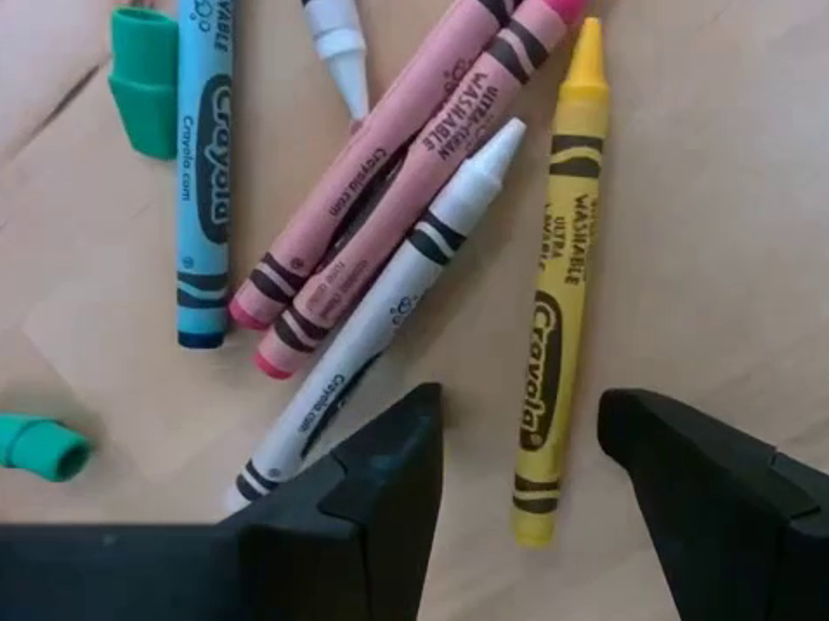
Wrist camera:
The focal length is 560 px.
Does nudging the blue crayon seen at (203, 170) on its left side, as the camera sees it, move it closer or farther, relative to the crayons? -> closer
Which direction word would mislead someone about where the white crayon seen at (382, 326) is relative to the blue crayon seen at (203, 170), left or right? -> left
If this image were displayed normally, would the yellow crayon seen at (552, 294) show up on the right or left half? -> right
